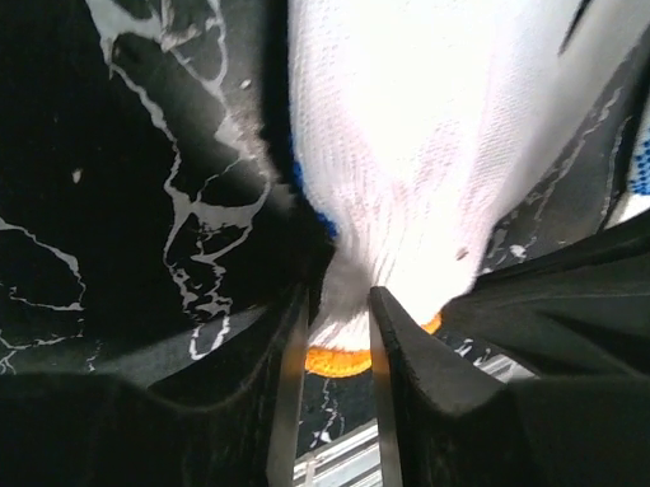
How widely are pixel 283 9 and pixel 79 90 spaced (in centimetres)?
4.4

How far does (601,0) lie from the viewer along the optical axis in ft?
0.482

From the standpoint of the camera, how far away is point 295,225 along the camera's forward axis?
0.458 ft

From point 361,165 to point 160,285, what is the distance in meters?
0.059

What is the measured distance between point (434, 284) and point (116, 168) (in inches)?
4.18

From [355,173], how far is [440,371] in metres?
0.063

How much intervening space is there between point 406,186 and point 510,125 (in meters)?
0.042

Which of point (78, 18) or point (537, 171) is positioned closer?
point (78, 18)

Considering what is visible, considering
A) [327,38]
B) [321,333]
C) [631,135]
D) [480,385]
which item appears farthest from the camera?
[631,135]

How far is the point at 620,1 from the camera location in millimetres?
151

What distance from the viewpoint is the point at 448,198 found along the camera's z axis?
0.487ft

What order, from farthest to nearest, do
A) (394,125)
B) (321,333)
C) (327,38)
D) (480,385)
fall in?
(321,333), (394,125), (327,38), (480,385)

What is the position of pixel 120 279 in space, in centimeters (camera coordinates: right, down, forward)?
(-4.8, 0.8, 12.0)

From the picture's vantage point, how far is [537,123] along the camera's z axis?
0.520ft

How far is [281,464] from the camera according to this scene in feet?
0.291

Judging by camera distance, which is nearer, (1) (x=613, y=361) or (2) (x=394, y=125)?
(2) (x=394, y=125)

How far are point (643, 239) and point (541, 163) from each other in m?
0.041

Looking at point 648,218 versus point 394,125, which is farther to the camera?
point 648,218

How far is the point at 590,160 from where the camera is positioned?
21.0 centimetres

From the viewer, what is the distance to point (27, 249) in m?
0.104

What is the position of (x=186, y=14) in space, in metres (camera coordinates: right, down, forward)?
(-0.027, -0.044, 0.095)

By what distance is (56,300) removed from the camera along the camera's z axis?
0.373 feet

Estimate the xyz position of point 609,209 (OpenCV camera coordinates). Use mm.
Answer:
(145, -17, 247)
